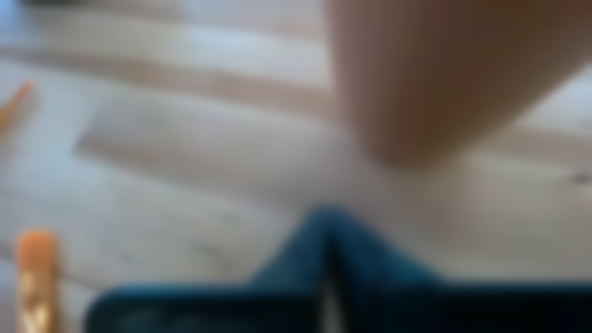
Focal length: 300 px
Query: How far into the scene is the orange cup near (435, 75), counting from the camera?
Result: 6.1 cm
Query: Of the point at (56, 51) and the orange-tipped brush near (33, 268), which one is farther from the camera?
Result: the point at (56, 51)
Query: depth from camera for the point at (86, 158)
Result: 13.4 cm
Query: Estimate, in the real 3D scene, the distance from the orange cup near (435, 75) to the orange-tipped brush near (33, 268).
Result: 15.2 cm
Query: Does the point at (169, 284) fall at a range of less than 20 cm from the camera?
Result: yes
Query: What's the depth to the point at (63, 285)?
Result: 11.2 cm
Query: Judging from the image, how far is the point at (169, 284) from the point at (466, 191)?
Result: 11.7 cm
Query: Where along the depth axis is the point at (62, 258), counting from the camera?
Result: 11.7 cm
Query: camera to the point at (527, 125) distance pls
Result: 12.1 cm
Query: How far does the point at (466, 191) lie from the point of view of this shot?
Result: 11.2 cm
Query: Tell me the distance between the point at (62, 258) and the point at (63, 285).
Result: 1.1 cm
